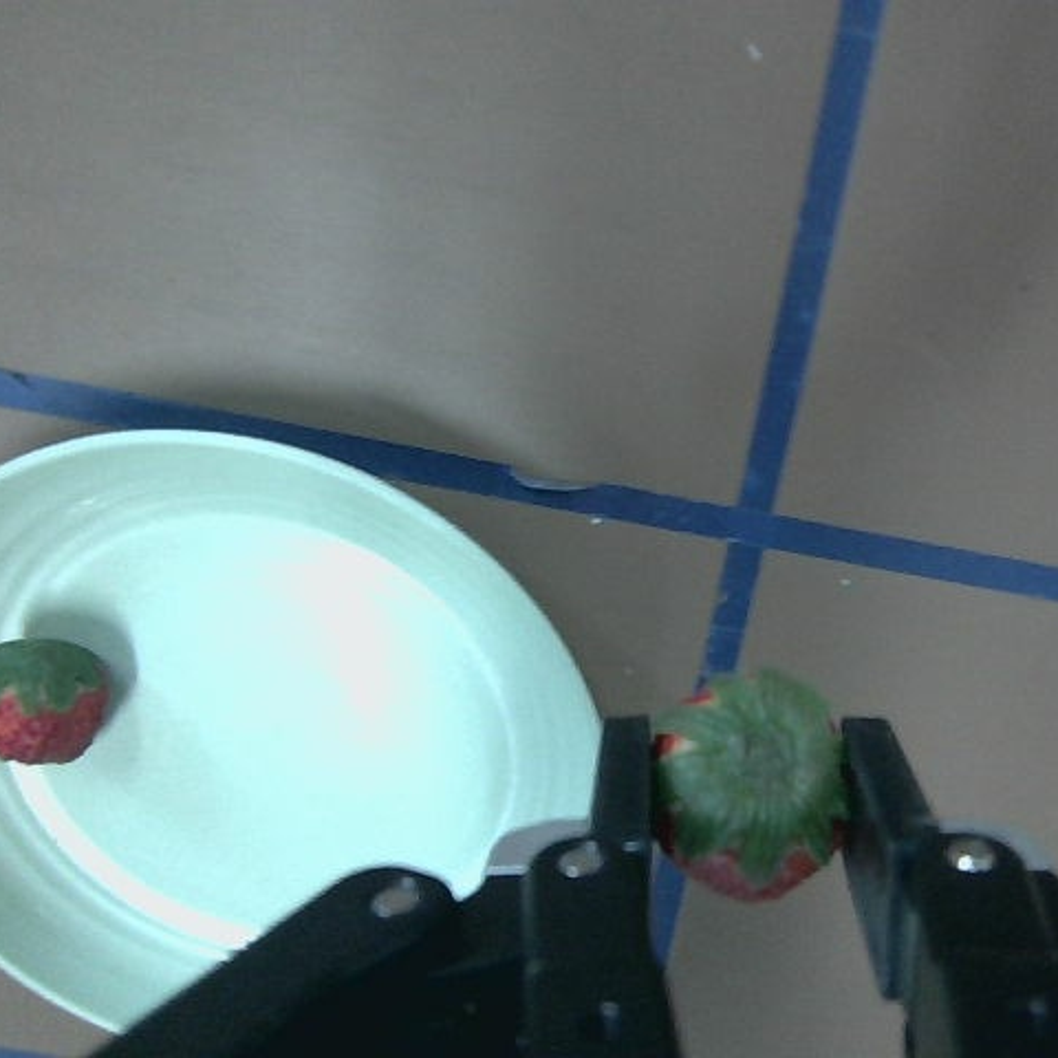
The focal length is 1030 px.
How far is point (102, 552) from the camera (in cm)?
26.5
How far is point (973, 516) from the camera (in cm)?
26.9
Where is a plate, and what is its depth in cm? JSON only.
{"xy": [344, 695], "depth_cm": 28.3}
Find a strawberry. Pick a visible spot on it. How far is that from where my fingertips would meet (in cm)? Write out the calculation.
Where the fingertips would meet: at (748, 776), depth ≈ 15.9 cm
Strawberry: at (752, 805), depth ≈ 13.6 cm
Ahead = object depth − fingertip depth = 13.6 − 15.9 = -2.3 cm
Right of the fingertips ≈ -0.1 cm
Down from the fingertips ≈ -0.2 cm
Distance = √(ahead² + right² + down²) = √((-2.3)² + (-0.1)² + (-0.2)²) = 2.3 cm
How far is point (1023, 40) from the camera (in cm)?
22.7
